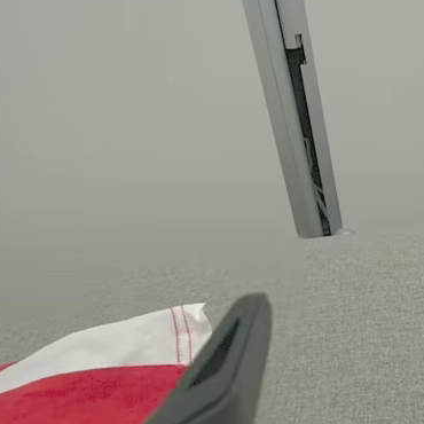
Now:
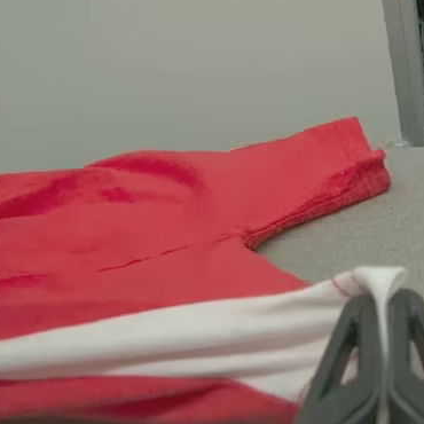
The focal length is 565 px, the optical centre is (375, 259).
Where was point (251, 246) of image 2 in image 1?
hidden
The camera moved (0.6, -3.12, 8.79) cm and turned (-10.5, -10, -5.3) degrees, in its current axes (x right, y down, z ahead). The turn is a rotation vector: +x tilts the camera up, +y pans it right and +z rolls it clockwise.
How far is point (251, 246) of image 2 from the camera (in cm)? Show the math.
Match in image 1: hidden, so can't triangulate
Depth ≈ 29.4 cm
